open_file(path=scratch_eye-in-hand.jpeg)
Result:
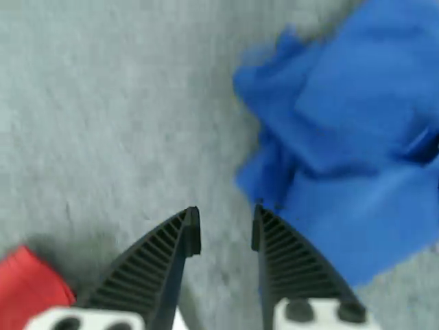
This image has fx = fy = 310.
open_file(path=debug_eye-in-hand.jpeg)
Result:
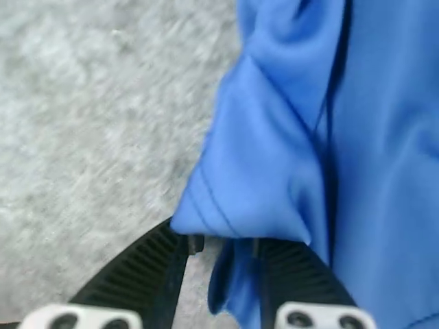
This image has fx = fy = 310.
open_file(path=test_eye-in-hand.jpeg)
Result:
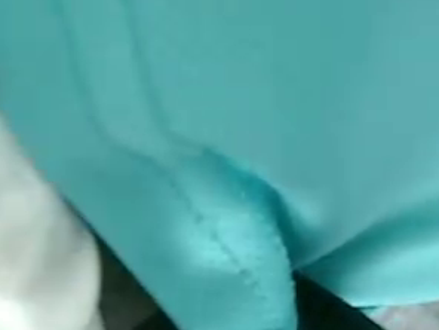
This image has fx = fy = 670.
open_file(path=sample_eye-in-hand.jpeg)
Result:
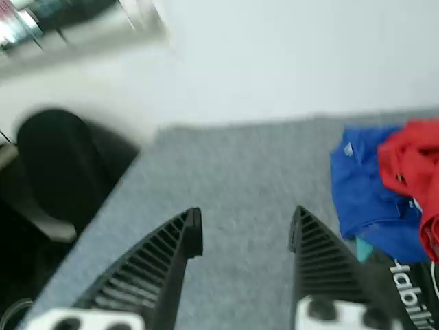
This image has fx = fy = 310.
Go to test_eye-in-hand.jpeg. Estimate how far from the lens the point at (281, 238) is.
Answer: From the lens, the point at (281, 238) is about 10.6 cm away.
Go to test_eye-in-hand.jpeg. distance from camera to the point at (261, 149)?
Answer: The z-distance from the camera to the point at (261, 149) is 9.6 cm.
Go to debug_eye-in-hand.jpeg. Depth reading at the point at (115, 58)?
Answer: The point at (115, 58) has a depth from the camera of 9.7 cm.
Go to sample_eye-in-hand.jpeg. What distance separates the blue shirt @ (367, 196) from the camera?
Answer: The distance from the camera to the blue shirt @ (367, 196) comes out to 40.1 cm.
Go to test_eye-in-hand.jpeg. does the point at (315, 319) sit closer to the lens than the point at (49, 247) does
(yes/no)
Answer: no
